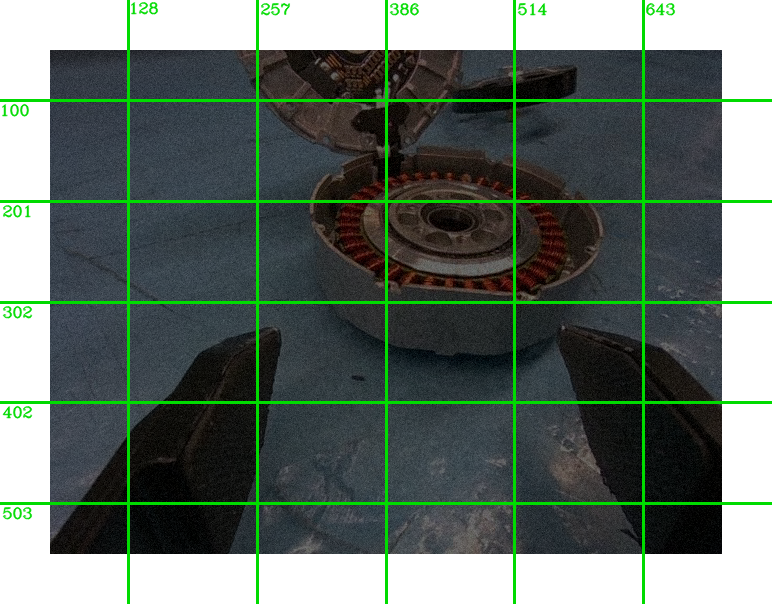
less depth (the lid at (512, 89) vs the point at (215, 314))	The point at (215, 314)
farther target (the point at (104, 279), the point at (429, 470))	The point at (104, 279)
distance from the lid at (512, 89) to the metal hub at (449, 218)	156mm
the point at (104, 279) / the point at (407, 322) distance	120mm
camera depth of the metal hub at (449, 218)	150mm
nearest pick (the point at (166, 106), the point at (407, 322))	The point at (407, 322)
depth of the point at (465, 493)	102mm
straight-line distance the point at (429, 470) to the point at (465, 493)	10mm
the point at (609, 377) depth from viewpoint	83mm
